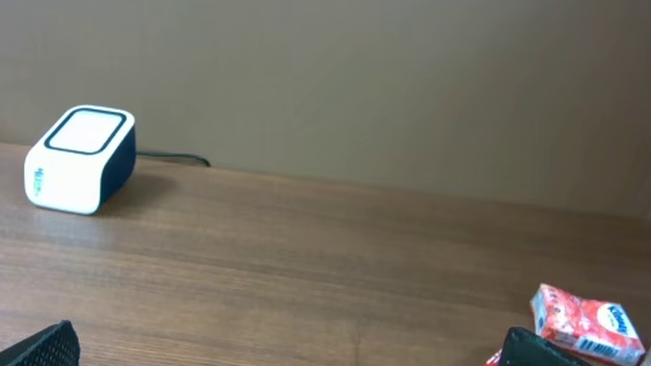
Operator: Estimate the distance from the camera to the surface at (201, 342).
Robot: Maybe 33.1 centimeters.
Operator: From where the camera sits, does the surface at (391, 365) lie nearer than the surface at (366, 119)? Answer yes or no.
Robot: yes
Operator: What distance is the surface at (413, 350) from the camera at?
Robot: 35.9 centimeters or so.
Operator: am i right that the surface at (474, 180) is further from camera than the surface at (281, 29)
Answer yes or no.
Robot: yes
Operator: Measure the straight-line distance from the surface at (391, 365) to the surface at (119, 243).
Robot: Around 28.4 centimeters.
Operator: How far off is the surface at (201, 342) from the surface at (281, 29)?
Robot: Roughly 39.2 centimeters.
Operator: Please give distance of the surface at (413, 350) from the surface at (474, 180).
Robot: I get 35.3 centimeters.
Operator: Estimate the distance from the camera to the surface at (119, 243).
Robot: It's about 42.7 centimeters away.
